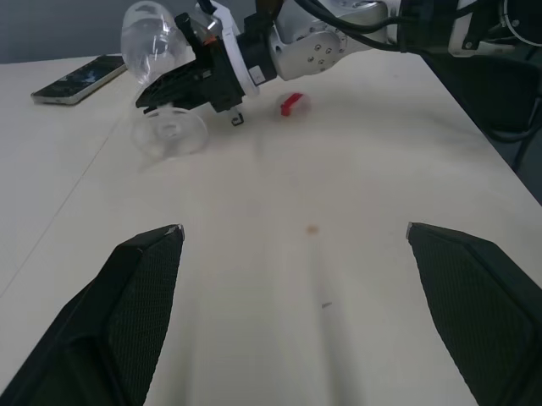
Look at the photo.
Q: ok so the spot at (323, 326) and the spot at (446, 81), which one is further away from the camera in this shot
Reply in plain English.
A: My answer is the spot at (446, 81).
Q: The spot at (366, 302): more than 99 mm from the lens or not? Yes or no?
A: Yes
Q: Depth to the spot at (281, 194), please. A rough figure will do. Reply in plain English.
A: About 284 mm from the camera.
